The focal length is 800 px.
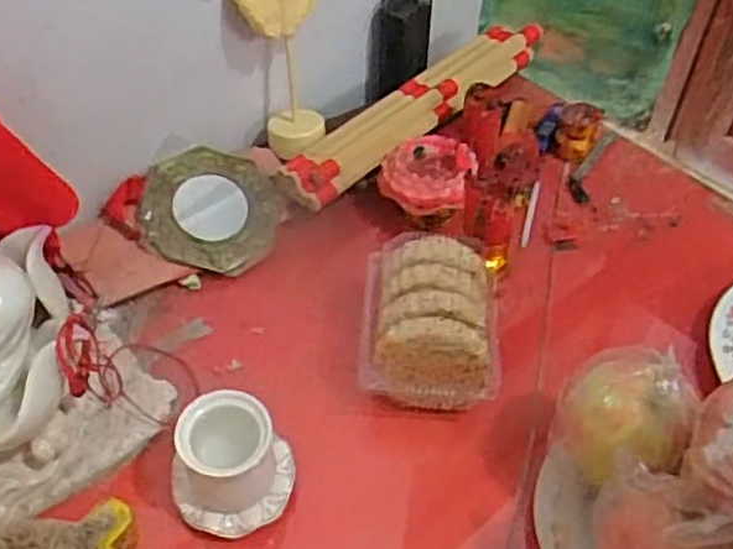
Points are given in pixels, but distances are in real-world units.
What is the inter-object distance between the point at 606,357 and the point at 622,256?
205mm

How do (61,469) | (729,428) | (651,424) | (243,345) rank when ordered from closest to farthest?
(729,428) < (651,424) < (61,469) < (243,345)

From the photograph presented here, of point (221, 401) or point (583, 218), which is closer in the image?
point (221, 401)

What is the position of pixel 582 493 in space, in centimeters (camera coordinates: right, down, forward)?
(14.3, 14.6, 53.8)

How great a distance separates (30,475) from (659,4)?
1809 mm

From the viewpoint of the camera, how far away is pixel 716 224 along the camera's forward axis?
75.3cm

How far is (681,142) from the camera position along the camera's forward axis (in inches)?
81.12

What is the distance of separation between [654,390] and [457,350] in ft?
0.436

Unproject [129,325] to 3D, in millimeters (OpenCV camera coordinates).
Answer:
(-201, 44, 666)

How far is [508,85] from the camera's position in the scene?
0.858 m

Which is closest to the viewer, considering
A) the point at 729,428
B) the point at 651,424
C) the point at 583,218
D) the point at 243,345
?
the point at 729,428

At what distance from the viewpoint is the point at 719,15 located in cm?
185.9

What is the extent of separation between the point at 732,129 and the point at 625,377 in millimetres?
1537

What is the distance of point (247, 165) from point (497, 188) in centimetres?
24.3

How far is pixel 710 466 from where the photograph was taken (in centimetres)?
43.6

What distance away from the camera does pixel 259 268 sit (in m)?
0.726

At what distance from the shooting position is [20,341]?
0.522 m

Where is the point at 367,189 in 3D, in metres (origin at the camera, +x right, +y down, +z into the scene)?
(0.000, -0.084, 0.788)

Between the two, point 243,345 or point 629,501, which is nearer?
point 629,501

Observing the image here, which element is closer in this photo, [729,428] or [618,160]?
[729,428]

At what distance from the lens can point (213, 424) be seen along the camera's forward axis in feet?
1.779

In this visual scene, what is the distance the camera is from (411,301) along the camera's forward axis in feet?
1.953

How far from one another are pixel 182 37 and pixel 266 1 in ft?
0.277
